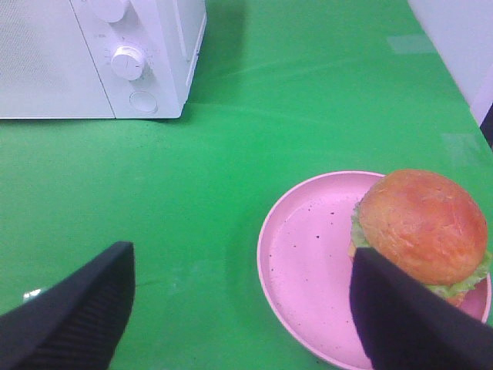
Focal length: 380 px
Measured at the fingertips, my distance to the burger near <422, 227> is 23.5 centimetres.
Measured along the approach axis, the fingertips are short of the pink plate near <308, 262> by 22.5 centimetres.
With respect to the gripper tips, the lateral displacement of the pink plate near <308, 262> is 6.6 centimetres right.
